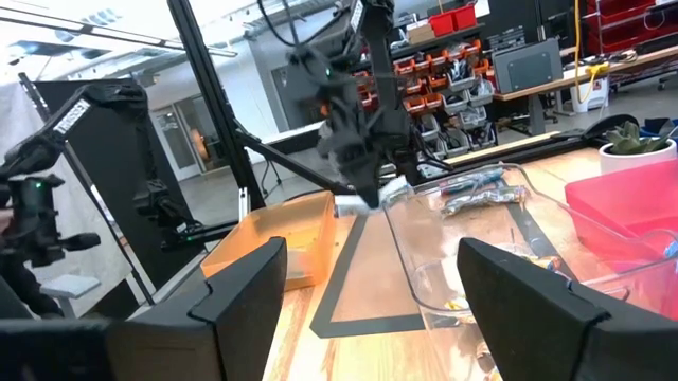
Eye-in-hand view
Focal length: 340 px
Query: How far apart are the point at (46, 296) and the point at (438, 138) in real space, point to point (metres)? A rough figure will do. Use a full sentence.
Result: The point at (46, 296) and the point at (438, 138) sit about 2.2 m from each other.
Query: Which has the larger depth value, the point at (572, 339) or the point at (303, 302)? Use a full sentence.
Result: In terms of distance to the camera, between the point at (572, 339) and the point at (303, 302) the larger belongs to the point at (303, 302).
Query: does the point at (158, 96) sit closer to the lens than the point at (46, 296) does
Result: no
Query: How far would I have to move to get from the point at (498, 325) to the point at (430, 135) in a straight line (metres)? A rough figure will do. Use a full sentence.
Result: The distance separating the point at (498, 325) and the point at (430, 135) is roughly 2.4 m.
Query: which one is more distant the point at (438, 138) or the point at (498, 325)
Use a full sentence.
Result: As for the point at (438, 138) and the point at (498, 325), the farther away is the point at (438, 138).
